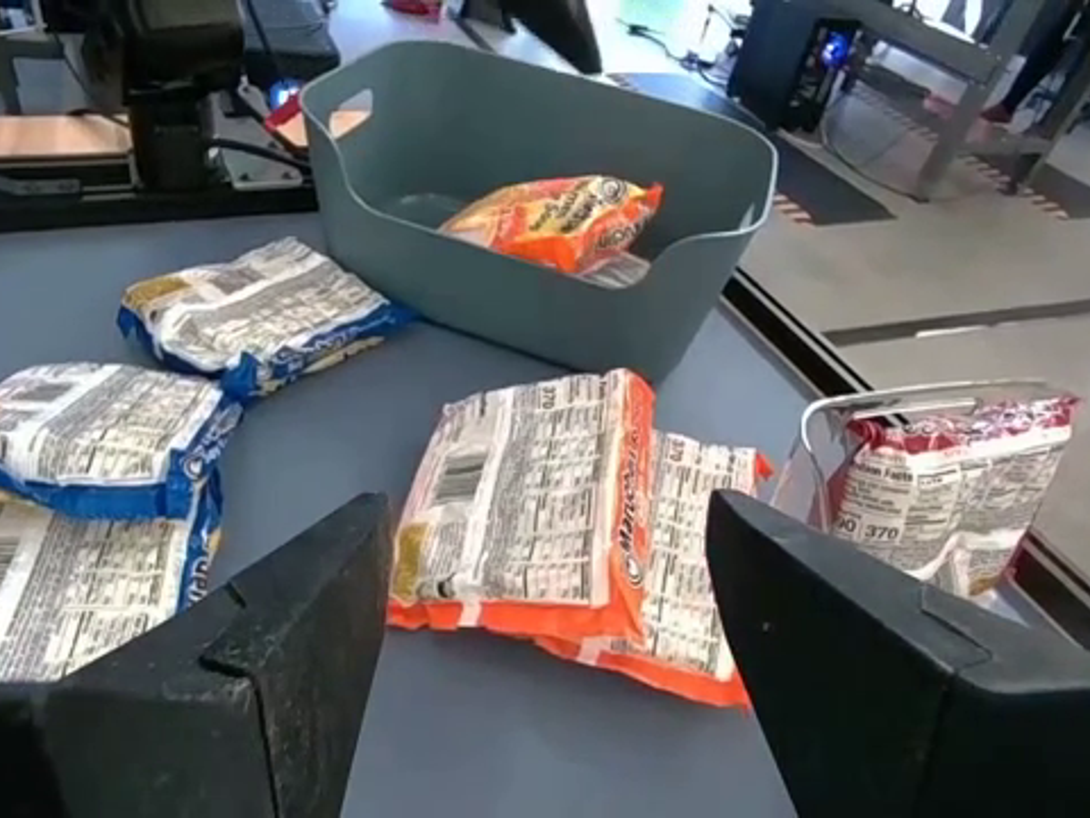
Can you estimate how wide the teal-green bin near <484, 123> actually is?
24.4 cm or so.
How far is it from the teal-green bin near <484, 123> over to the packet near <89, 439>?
38.0 cm
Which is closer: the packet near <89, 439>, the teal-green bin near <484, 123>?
Closer: the packet
